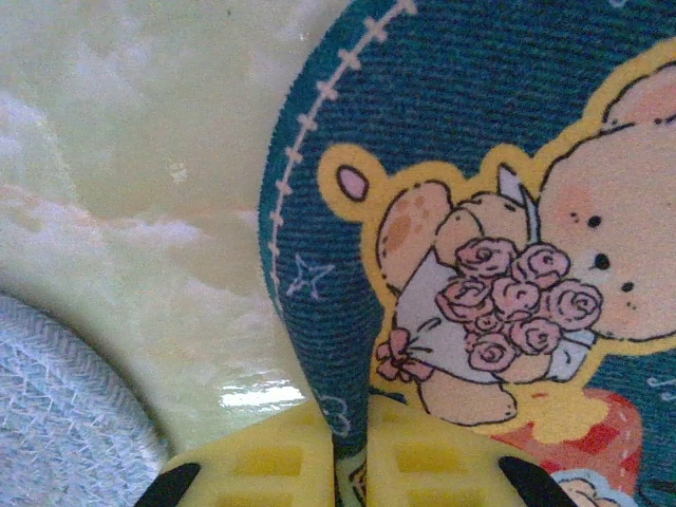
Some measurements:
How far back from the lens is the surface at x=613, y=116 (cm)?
6.7

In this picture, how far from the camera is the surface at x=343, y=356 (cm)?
7.6

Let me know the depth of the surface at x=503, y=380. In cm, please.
8.7

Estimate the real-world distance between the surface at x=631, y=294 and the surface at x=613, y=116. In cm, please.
3.4

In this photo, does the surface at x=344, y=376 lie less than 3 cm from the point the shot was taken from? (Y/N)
N

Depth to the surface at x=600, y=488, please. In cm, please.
9.6

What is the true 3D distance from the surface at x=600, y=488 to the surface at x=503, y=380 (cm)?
4.0

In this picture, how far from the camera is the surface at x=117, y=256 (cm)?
8.7

